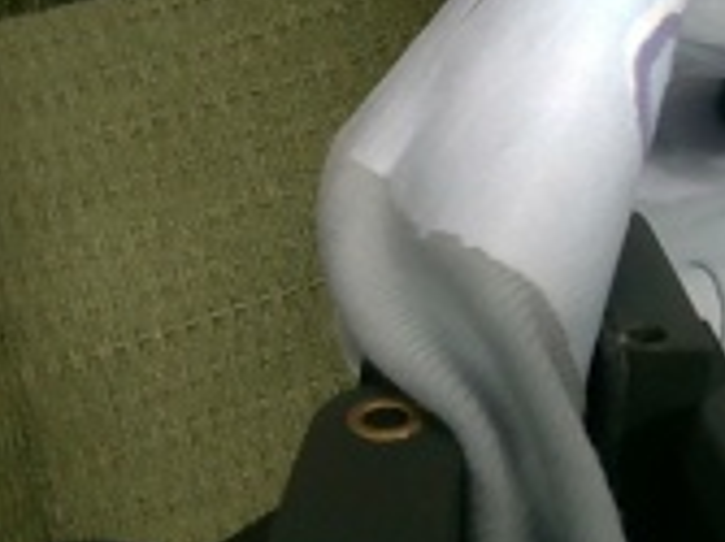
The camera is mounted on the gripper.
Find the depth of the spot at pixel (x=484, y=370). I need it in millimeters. 79
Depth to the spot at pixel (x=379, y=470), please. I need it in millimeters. 71
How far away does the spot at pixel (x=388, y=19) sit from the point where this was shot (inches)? 17.9
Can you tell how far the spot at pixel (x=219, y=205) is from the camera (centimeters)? 45.4
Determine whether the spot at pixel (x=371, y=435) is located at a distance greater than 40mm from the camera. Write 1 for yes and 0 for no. 1
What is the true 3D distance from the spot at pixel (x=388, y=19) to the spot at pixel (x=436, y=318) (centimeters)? 39.4
